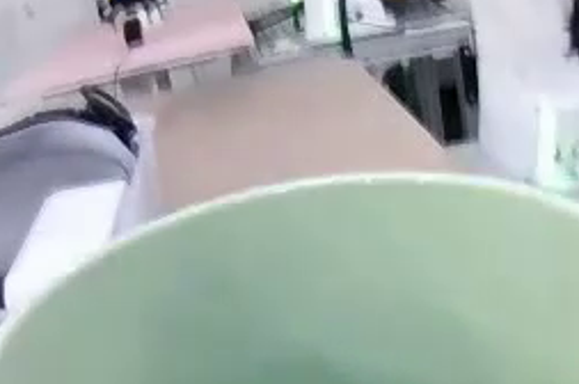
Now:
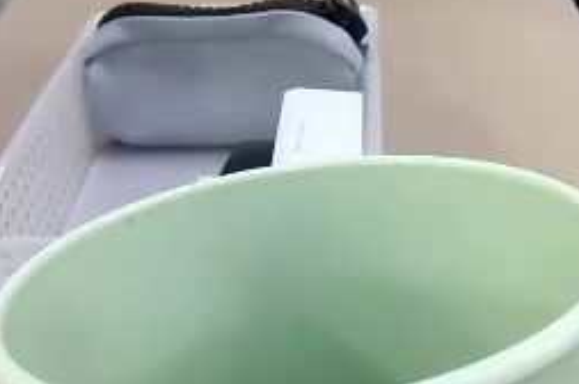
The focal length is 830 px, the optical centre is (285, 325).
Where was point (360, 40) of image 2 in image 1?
[129, 139]
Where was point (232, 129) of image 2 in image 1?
hidden
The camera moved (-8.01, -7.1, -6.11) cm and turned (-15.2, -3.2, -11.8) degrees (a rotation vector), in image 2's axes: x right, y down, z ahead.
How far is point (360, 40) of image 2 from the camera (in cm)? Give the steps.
In image 1: (129, 139)
Lens distortion: too large to triangulate
Depth by eye: about 52.1 cm
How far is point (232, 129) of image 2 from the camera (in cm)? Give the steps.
In image 1: hidden, so can't triangulate
Depth by eye: about 56.1 cm
